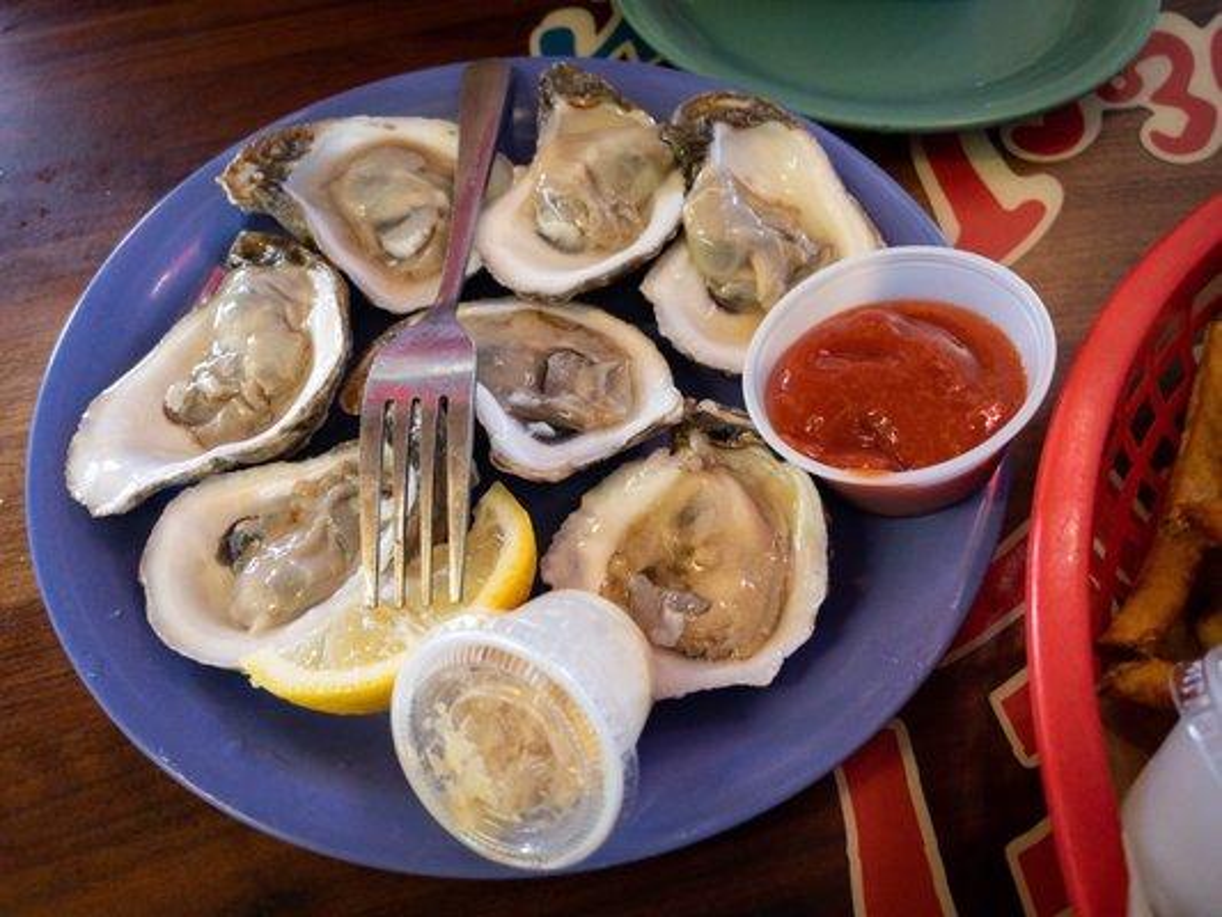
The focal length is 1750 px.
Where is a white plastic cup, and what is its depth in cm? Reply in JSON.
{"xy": [909, 285], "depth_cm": 43.4}
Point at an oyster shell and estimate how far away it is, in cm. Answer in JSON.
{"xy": [555, 383], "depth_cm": 45.7}
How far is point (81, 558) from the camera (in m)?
0.434
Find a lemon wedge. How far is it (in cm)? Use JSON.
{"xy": [390, 631], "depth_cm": 41.0}
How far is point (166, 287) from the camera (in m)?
0.485
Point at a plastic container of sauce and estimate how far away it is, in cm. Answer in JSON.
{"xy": [902, 374], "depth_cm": 41.8}
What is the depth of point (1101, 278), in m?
0.472
